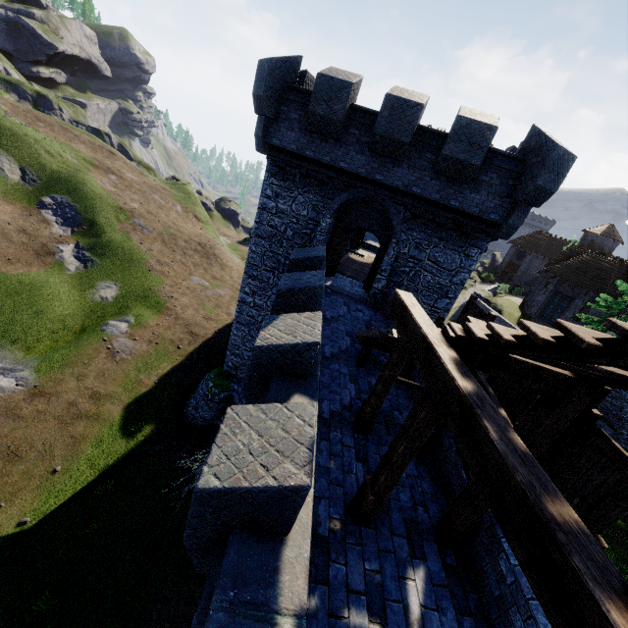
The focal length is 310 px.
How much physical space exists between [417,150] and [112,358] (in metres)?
21.4

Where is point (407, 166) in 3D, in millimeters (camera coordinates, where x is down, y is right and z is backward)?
(-5504, 3493, -11703)

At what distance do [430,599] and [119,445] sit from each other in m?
17.1

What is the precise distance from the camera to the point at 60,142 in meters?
37.8

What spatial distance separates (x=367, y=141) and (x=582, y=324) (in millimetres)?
32988

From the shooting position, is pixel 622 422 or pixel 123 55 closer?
pixel 622 422

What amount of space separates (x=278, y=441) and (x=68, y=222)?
3734cm

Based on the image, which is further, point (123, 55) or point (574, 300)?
point (123, 55)

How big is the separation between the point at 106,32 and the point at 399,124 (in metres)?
103

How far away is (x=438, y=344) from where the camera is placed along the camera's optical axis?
3574mm

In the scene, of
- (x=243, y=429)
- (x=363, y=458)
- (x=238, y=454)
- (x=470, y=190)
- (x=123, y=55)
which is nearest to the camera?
(x=238, y=454)

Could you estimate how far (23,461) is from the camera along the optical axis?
1474cm

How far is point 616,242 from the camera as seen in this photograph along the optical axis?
55344 mm

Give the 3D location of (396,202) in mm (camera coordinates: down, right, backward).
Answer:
(-4503, 3352, -12695)

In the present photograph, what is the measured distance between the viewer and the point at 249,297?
645 inches

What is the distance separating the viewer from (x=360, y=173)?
40.1 feet

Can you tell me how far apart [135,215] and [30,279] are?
13.6 metres

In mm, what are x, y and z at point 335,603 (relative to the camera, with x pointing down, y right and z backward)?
(3943, 287, -4270)

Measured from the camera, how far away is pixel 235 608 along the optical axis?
3127 mm

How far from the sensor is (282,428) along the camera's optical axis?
165 inches

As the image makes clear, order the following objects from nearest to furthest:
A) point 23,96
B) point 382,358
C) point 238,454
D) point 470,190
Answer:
point 238,454 → point 382,358 → point 470,190 → point 23,96

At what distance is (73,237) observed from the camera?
2995cm

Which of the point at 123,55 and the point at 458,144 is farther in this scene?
the point at 123,55
